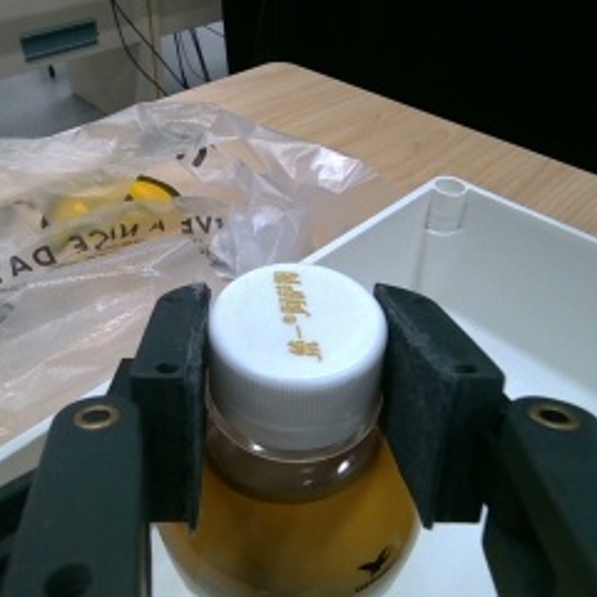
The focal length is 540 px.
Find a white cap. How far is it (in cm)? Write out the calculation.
Position in the image: (297, 329)
Opposite edges: (212, 356), (381, 356)
Apparent size = 381 − 212 = 169 px
Physical size ≈ 2.5 cm
Distance from the camera = focal length × physical size / apparent size = 540 × 2.5 / 169 = 8.0 cm
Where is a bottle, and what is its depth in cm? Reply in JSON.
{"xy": [309, 523], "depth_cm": 8.1}
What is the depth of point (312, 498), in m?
0.081
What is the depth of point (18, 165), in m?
0.314
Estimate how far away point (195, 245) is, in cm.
21.1
